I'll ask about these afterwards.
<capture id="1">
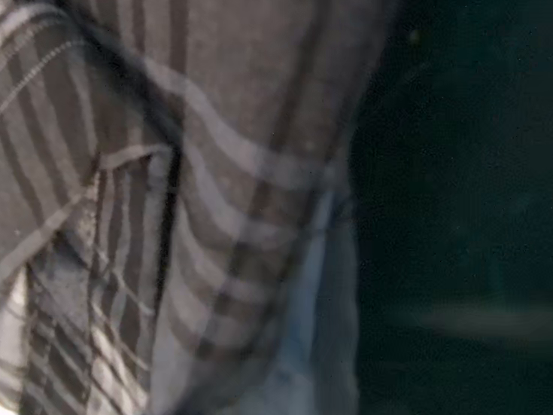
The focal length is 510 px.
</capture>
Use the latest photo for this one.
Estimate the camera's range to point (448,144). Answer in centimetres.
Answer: 7.7
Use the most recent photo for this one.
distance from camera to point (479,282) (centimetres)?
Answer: 7.9
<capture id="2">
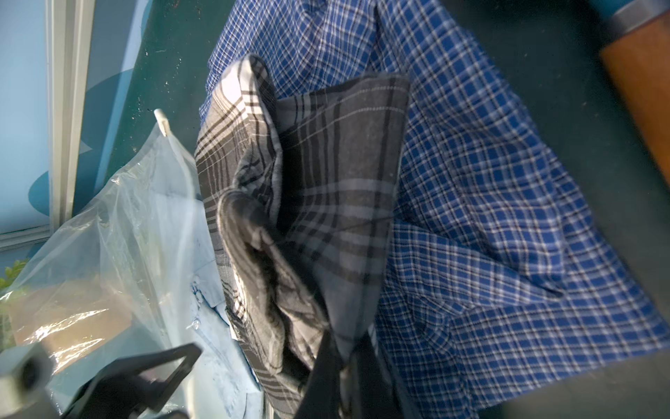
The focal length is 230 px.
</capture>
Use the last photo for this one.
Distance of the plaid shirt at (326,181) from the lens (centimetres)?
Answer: 9.8
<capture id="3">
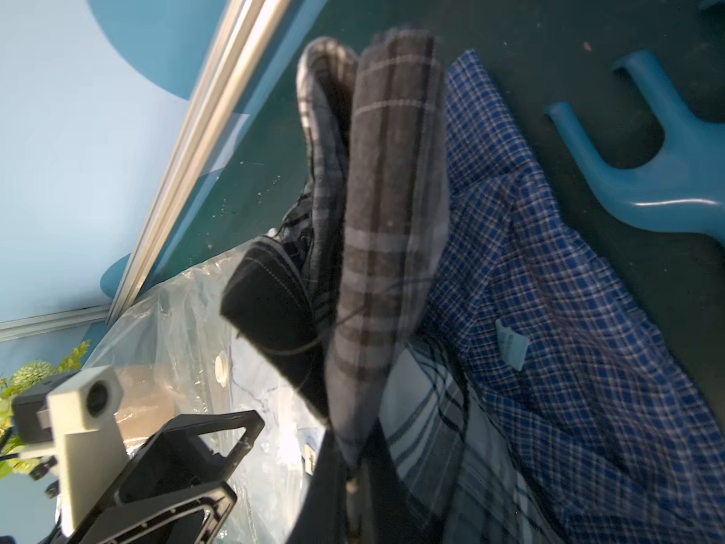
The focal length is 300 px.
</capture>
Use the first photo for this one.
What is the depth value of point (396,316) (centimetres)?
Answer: 8.7
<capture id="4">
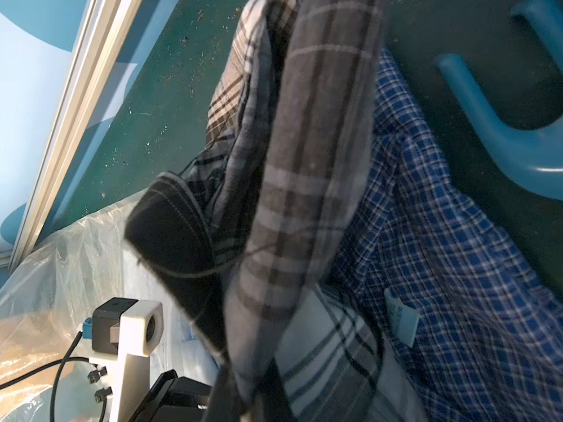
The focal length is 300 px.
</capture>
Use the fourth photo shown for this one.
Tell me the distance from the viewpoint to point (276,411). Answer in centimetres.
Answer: 7.1
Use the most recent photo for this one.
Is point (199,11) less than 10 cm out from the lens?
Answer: no
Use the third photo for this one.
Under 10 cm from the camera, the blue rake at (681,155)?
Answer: no
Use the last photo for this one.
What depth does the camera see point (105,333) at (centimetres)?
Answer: 20.1
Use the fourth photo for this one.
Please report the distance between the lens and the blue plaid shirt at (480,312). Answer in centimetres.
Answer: 13.9
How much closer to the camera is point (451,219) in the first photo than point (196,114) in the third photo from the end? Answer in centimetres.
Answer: 20.1
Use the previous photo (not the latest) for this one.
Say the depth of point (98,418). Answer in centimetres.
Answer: 17.5
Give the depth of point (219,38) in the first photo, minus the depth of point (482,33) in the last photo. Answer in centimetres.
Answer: -9.4
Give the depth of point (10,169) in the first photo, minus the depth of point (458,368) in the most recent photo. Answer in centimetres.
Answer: -6.5
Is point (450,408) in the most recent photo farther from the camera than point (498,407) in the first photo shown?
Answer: yes
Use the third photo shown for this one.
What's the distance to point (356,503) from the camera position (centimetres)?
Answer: 7.2
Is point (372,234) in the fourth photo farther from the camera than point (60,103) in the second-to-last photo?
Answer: no
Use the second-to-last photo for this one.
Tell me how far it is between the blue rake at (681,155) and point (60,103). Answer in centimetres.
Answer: 45.9
